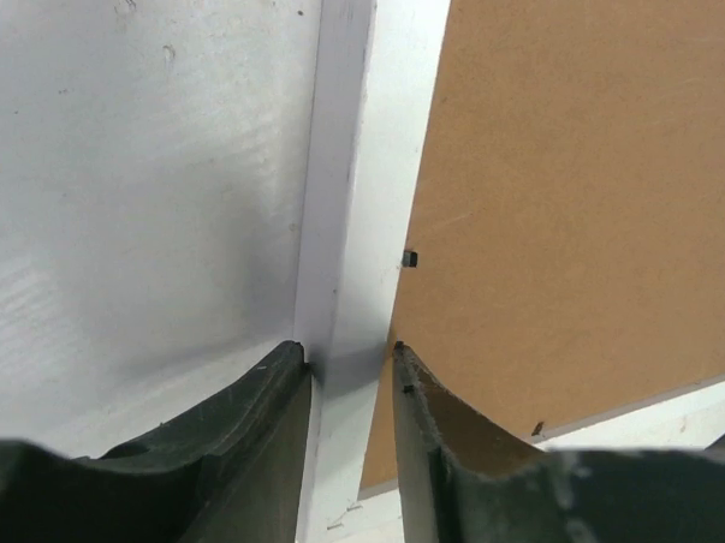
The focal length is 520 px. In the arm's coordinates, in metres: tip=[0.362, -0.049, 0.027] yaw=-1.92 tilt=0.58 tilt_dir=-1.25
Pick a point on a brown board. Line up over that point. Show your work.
Brown board: pixel (641, 180)
Spot straight below the gripper: (347, 353)
Offset right in the picture ≈ 0.110 m
Offset up in the picture ≈ 0.035 m
Picture right, in the arm's axes = (cos(yaw), sin(yaw)) = (cos(-1.92), sin(-1.92)) = (-0.342, -0.940)
Picture up, in the arm's axes = (-sin(yaw), cos(yaw)) = (0.940, -0.342)
Move = offset right × picture right + offset up × picture up = 0.110 × (-0.342, -0.940) + 0.035 × (0.940, -0.342) = (-0.005, -0.115) m
New position = tip + move = (0.362, -0.049) + (-0.005, -0.115) = (0.357, -0.164) m
Distance to move = √((-0.005)² + (-0.115)²) = 0.115 m
Lined up already (within 0.02 m)? 0.115 ≥ 0.02, so no
